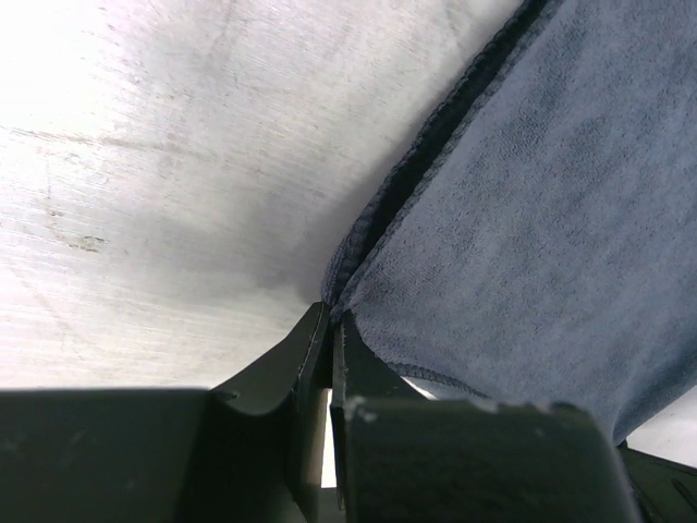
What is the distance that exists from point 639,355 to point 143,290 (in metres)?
0.24

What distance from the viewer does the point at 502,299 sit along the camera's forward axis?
163 millimetres

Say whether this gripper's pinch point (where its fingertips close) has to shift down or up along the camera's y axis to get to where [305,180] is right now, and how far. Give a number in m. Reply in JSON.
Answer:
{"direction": "up", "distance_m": 0.045}

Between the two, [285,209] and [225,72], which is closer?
[225,72]

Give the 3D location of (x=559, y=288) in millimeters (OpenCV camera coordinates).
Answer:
(86, 9, 171)

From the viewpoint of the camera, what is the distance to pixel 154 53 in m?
0.11

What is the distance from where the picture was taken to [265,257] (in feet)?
0.50

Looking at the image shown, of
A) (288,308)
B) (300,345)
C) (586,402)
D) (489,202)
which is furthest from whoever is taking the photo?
(586,402)

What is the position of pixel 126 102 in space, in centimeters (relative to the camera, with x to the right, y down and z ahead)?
(-5.8, -4.3, 11.2)

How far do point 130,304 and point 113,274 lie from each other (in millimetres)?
14

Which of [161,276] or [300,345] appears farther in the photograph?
[161,276]

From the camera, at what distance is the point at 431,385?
0.17 meters

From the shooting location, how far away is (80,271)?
13.5 centimetres

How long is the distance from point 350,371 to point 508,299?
9.8 centimetres

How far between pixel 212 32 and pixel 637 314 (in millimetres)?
213

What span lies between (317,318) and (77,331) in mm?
88

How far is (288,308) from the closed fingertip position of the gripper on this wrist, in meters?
0.03

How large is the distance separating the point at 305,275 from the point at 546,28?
112mm

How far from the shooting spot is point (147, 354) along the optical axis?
0.533ft

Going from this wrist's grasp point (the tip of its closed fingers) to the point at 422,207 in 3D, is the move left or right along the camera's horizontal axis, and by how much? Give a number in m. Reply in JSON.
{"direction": "right", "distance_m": 0.028}

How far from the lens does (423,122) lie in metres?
0.14

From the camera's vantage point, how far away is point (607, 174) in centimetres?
15.4

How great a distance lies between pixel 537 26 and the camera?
0.13 meters

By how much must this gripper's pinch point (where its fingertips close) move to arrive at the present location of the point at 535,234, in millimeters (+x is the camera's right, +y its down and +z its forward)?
(73, -29, 4)

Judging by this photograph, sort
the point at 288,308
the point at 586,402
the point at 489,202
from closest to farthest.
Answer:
the point at 489,202 → the point at 288,308 → the point at 586,402

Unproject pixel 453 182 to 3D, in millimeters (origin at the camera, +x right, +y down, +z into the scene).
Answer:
(33, -26, 132)

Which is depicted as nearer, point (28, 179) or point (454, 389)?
point (28, 179)
